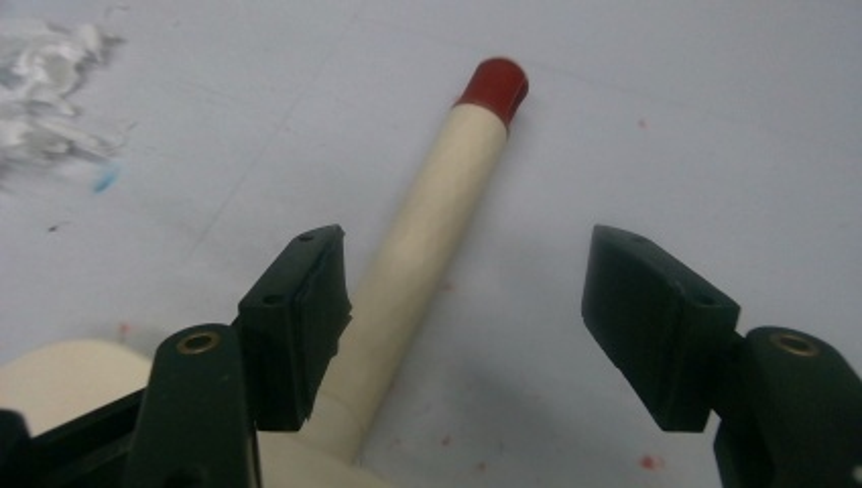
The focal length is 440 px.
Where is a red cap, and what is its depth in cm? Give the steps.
Location: (493, 86)
Edges: (473, 76), (518, 102)
Apparent span = sqrt((518 - 473)**2 + (102 - 76)**2) = 52 px
Actual span ~ 2.0 cm
Depth = focal length * actual span / apparent span = 440 * 2.0 / 52 = 16.9 cm
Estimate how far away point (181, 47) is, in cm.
19.3
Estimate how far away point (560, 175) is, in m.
0.168
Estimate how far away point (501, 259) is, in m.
0.152
